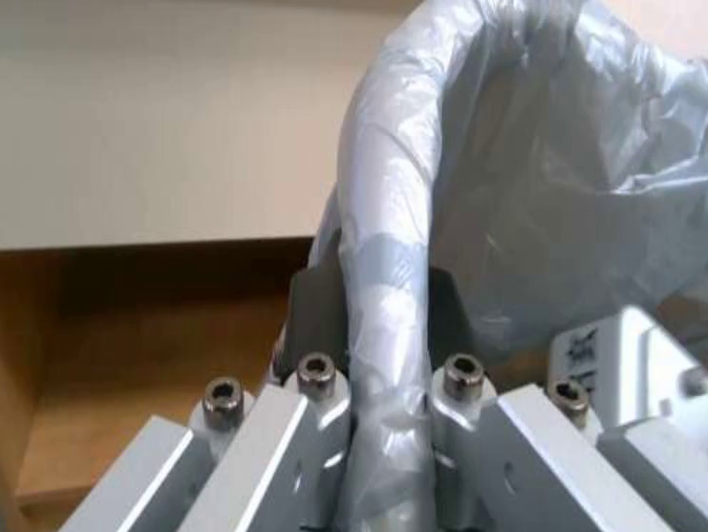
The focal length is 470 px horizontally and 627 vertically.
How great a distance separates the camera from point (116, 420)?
470mm

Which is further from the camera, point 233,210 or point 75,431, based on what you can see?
point 75,431

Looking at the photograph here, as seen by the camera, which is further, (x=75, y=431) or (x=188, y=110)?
(x=75, y=431)

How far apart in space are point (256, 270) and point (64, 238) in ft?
1.209

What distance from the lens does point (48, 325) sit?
1.646ft

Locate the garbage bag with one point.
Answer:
(549,146)

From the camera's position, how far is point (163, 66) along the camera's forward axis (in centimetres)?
26.7

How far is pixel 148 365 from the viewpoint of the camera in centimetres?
52.3

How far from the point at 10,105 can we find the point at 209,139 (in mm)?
114

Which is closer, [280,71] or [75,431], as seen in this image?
[280,71]

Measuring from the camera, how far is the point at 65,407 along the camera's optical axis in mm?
467

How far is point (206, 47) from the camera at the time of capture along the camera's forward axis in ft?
0.884

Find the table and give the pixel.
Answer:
(101, 117)

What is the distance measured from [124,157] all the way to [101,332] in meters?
0.320

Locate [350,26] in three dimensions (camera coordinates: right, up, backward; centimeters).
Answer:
(-0.3, 11.2, -28.8)

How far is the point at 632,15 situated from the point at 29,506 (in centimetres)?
96.6

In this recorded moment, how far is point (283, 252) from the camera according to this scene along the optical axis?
69.7cm

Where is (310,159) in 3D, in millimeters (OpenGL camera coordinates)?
(-31, 56, -324)

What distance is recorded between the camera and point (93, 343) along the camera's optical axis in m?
0.526
